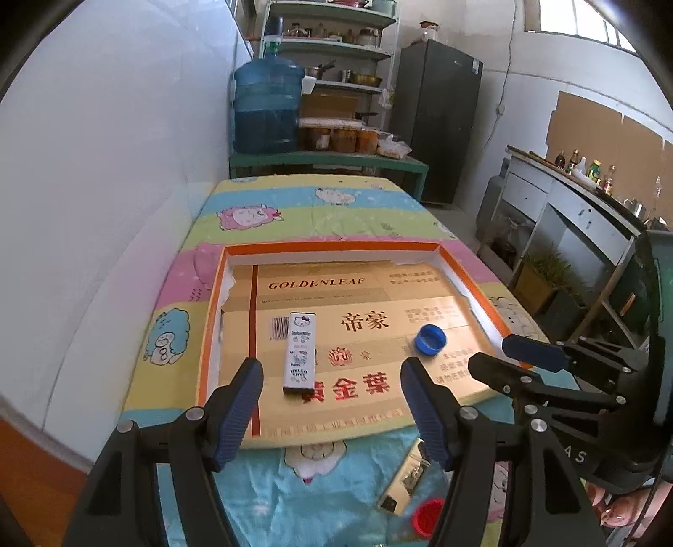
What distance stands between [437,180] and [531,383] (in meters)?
2.256

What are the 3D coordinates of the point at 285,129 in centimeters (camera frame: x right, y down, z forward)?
(-18.2, -62.4, 82.6)

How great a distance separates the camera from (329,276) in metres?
0.316

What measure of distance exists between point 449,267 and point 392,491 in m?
0.292

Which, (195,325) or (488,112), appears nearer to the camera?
(195,325)

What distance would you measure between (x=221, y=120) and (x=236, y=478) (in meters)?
0.856

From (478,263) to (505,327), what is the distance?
195 mm

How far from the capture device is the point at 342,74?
1.532m

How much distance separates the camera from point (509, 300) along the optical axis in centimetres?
32.7

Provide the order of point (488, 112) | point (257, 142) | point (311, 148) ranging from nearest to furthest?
point (257, 142) → point (311, 148) → point (488, 112)

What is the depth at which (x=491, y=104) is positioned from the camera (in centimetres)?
144.7

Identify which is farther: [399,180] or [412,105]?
[399,180]

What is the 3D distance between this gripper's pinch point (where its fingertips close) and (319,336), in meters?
0.112

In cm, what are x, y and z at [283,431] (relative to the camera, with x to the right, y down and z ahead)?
(-3.8, 10.3, 17.3)

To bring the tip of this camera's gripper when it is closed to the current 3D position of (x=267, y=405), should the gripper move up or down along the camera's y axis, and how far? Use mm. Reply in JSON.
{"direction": "down", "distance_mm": 53}

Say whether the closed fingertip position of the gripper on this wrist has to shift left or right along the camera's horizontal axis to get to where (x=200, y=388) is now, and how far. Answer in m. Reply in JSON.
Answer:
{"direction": "left", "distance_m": 0.095}

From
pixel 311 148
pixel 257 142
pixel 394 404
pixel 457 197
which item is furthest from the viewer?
pixel 457 197

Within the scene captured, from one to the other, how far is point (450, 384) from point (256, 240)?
1.057 ft

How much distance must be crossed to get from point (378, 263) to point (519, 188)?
1301 millimetres

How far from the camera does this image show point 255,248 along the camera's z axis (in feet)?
0.999

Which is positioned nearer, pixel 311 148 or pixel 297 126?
pixel 297 126

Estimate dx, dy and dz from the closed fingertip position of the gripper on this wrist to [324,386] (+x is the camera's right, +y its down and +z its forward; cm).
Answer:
(-0.8, 4.2, 7.5)

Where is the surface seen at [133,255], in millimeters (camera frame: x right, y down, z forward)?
(-218, -43, 219)

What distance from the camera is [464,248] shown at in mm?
436

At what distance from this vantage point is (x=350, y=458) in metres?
0.160

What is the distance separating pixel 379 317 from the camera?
10.50 inches

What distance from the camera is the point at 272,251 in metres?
0.312
